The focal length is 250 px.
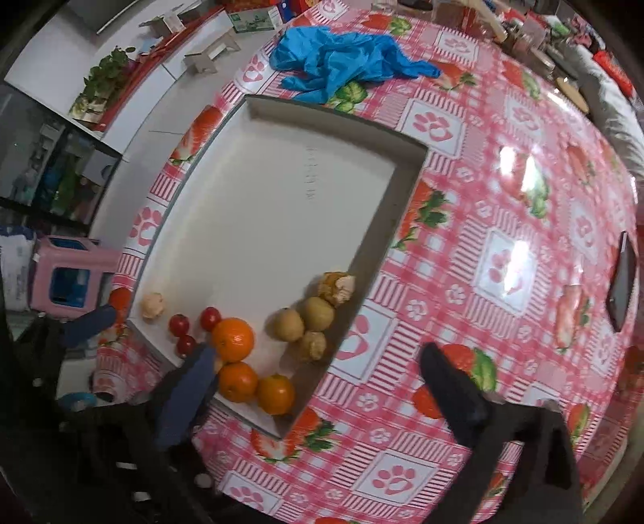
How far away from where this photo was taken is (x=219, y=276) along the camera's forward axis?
0.23 meters

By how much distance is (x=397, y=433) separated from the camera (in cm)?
19.3

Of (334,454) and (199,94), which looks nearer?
(334,454)

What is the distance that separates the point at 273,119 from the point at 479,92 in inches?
11.28

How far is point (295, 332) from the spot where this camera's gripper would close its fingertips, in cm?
7.1

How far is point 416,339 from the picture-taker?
0.665 ft

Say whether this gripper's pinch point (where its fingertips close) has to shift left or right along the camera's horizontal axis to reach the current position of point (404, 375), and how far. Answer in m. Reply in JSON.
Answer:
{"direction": "right", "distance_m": 0.078}

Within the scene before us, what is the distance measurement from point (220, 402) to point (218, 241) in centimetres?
15.7

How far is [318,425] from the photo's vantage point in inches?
8.13

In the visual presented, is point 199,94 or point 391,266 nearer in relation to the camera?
point 391,266

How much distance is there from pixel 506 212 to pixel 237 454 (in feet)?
1.29

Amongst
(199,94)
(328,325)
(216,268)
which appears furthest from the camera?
(199,94)

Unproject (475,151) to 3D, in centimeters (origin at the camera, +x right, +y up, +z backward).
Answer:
(17.8, 13.9, -21.0)

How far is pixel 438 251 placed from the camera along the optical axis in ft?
0.68

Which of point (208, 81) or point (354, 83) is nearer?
point (354, 83)

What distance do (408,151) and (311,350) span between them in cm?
19.7

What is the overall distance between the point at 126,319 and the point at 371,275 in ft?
0.86

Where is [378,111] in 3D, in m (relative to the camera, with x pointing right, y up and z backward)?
(0.071, 0.186, -0.231)

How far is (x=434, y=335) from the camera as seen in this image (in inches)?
7.89

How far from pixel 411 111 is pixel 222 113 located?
228 mm

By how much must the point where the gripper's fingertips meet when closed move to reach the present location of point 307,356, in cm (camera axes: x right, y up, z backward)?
(-0.8, -2.8, -6.2)

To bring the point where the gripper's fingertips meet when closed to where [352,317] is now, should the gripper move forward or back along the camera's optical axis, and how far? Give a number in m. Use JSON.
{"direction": "forward", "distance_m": 0.053}

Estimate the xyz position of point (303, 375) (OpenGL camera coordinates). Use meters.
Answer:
(-0.012, -0.089, -0.211)

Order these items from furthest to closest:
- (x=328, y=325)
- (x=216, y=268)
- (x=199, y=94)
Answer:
(x=199, y=94) > (x=216, y=268) > (x=328, y=325)

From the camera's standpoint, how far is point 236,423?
0.22 m

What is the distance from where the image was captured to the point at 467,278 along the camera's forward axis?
0.658ft

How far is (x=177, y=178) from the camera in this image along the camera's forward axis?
241 mm
